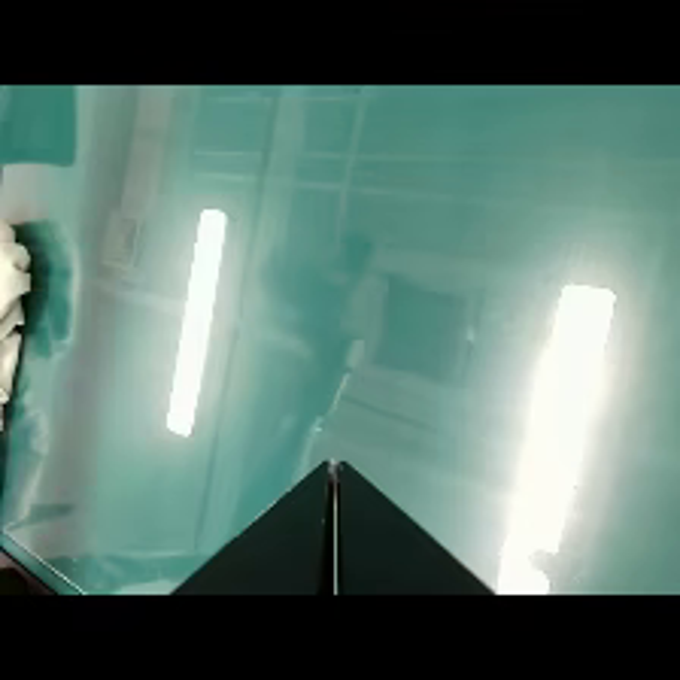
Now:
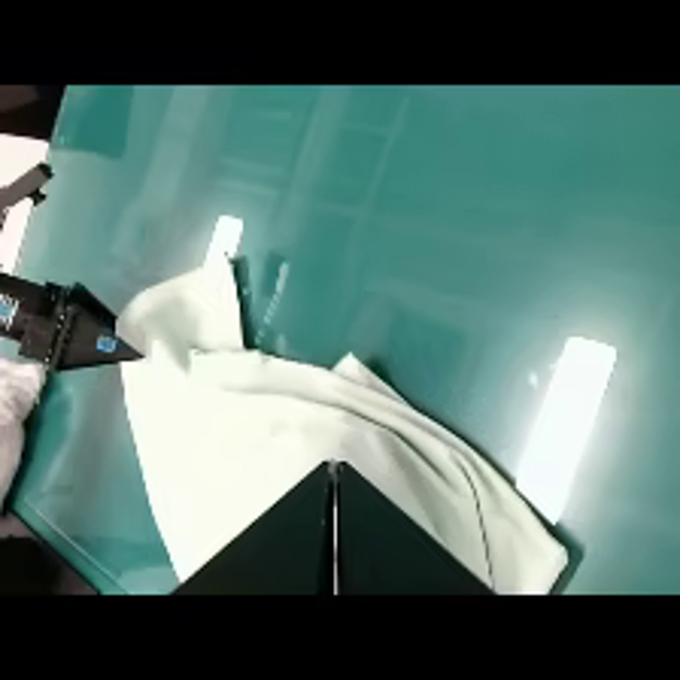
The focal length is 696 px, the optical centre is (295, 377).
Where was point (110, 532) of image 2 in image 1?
[89, 553]
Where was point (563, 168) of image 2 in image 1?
[485, 112]
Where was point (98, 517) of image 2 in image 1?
[76, 539]
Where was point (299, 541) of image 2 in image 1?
on the gripper
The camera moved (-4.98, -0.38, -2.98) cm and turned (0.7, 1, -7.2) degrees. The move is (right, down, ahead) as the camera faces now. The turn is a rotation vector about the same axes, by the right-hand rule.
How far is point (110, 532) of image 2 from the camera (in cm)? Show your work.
Match in image 1: (89, 553)
Lens distortion: small
Without the rotation = (89, 553) rotated by (-0.7, -1, 7.2) degrees = (54, 535)
Disparity in x = 54 - 110 = -56 px
Pixels from centre = 54 - 295 = -241 px
Depth = (focal length * move right - pixels from centre * move ahead) / disparity = (696 * (-4.98) - (-241) * (-2.98)) / (-56) = (-3466.08 - 718.18) / (-56) = -4184.26 / (-56) = 74.7 cm
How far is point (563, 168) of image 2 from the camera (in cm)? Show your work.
Match in image 1: (485, 112)
Lens distortion: small
Without the rotation = (485, 112) rotated by (-0.7, -1, 7.2) degrees = (502, 148)
Disparity in x = 502 - 563 = -61 px
Pixels from centre = 502 - 295 = 207 px
Depth = (focal length * move right - pixels from centre * move ahead) / disparity = (696 * (-4.98) - 207 * (-2.98)) / (-61) = (-3466.08 - (-616.86)) / (-61) = -2849.22 / (-61) = 46.7 cm
